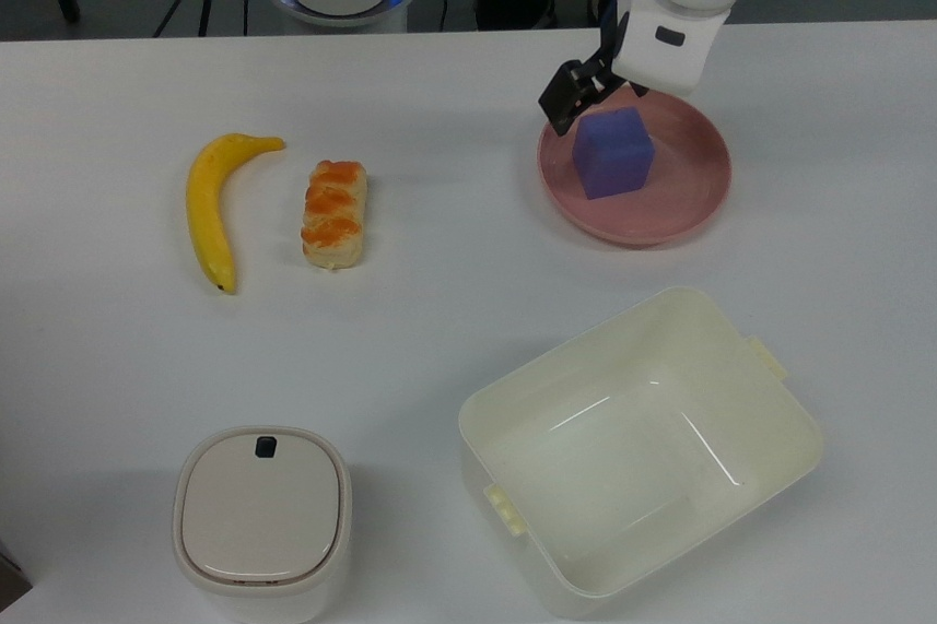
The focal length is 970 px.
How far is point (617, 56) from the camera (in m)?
0.726
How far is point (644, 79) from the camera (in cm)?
72.1
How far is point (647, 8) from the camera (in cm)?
71.1
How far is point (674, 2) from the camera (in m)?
0.702
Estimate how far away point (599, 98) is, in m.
0.847
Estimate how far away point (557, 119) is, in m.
0.855
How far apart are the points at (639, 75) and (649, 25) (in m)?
0.036
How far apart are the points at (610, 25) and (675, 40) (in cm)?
8.4
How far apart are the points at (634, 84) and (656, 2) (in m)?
0.220
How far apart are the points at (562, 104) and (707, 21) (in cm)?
15.1
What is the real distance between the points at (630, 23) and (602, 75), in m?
0.106
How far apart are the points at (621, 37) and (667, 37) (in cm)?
3.3
